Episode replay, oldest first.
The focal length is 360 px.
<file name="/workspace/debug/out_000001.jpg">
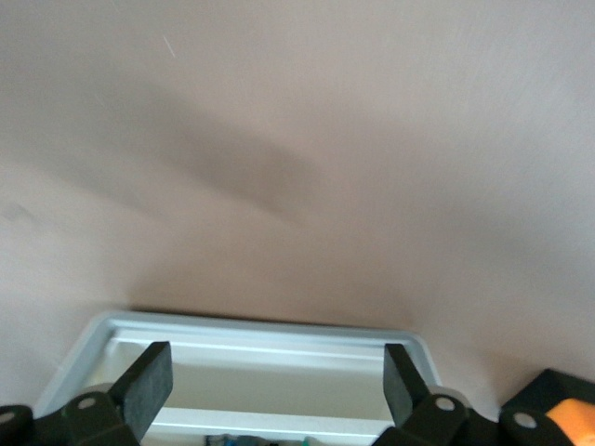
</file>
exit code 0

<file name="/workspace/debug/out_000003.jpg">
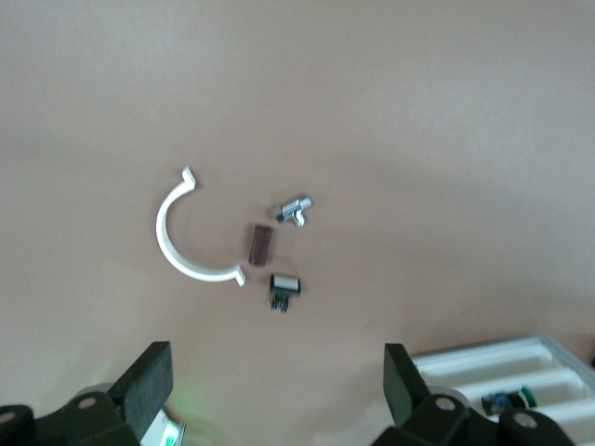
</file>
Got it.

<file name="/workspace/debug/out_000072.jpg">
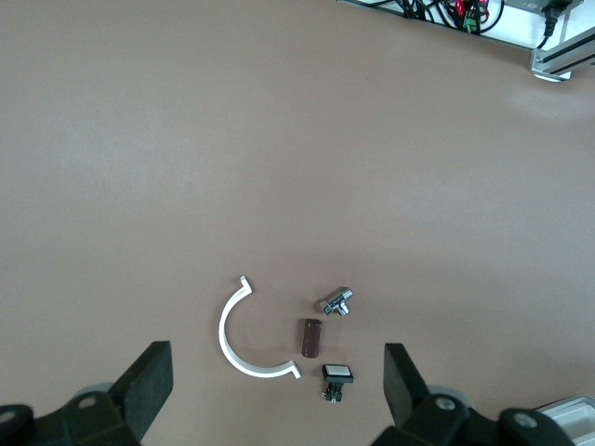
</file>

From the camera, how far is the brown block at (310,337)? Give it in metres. The depth is 0.618 metres.
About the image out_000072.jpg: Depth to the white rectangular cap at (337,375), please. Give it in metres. Close to 0.622 metres.
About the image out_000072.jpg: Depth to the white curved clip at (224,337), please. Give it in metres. Estimated at 0.603 metres.
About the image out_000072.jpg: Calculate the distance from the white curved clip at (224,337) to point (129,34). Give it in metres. Approximately 0.513 metres.
